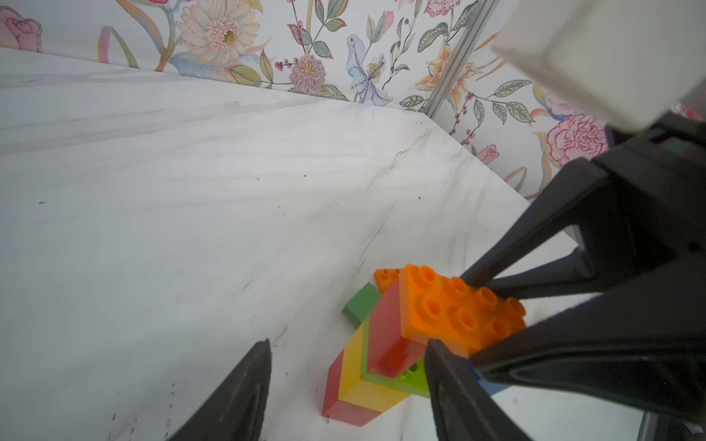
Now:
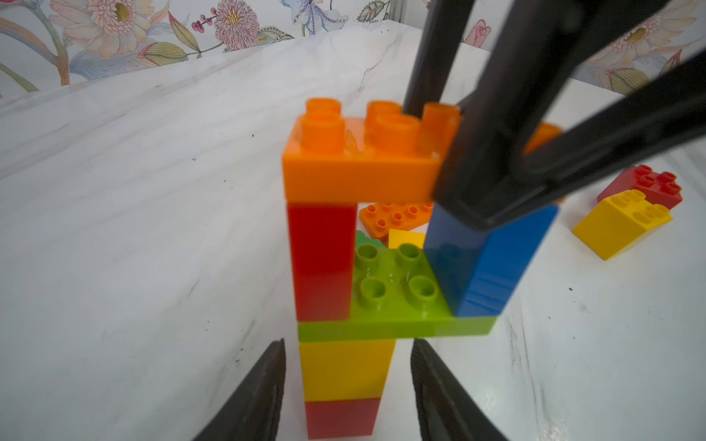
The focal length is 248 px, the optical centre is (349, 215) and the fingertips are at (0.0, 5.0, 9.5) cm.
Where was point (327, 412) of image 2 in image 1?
[346, 407]
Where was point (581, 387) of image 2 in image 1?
out of view
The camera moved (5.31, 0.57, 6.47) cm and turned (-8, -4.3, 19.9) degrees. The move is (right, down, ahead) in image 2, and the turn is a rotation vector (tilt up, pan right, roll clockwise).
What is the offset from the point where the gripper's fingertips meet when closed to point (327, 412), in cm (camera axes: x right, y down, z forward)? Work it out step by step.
Match in image 1: (346, 407)
Lens distortion: small
Corrected for the turn = (346, 407) rotated by (8, 4.3, -19.9) degrees = (419, 347)
Shift in x = 419 - 327 = 92 px
Pixels from centre = 419 - 349 = 70 px
Depth = (focal length × move right - pixels from centre × move ahead) / shift = (248 × 5.31 - 70 × 6.47) / 92 = (1316.88 - 452.9) / 92 = 863.98 / 92 = 9.4 cm
Right of the camera ≈ -0.8 cm
Down from the camera ≈ 7.0 cm
From the fingertips = (right, down, depth) - fingertips = (-0.8, 7.0, 9.4) - (0.0, 5.0, 9.5) = (-0.8, 2.0, -0.1) cm
Between the fingers? maybe
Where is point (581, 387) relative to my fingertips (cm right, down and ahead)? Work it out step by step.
Match in image 1: out of view, so can't triangulate
Estimated depth ≈ 14.5 cm
Right of the camera ≈ 13.6 cm
Down from the camera ≈ 9.5 cm
From the fingertips = (right, down, depth) - fingertips = (13.6, 9.5, 14.5) - (0.0, 5.0, 9.5) = (13.6, 4.5, 5.0) cm
Between the fingers? no
